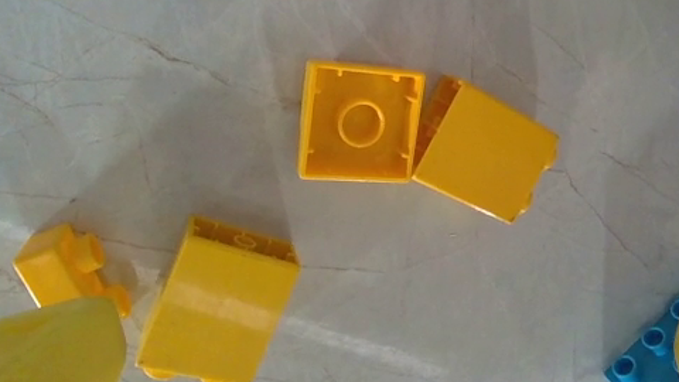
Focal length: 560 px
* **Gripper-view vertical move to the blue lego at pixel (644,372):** down
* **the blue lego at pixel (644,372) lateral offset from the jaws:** right by 9 centimetres
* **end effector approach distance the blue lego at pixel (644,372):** 8 centimetres
